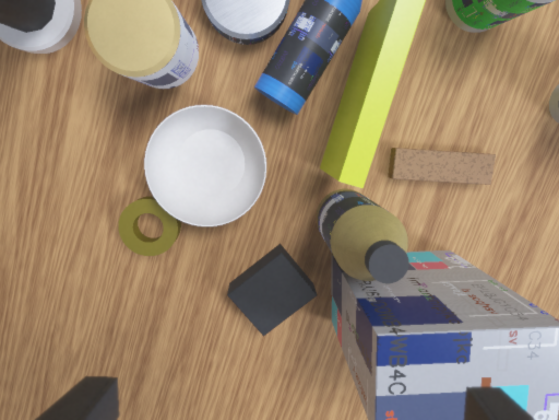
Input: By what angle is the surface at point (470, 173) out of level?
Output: 0 deg
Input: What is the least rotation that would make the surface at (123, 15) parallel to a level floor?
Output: 0 deg
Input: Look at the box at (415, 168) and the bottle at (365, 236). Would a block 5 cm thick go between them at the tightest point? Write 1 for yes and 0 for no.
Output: 0
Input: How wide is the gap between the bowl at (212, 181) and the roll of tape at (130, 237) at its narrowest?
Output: 1 cm
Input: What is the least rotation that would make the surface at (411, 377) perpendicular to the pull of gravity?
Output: 0 deg
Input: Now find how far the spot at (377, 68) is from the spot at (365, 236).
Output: 13 cm
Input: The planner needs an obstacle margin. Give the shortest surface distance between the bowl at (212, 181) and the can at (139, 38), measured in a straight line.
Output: 3 cm
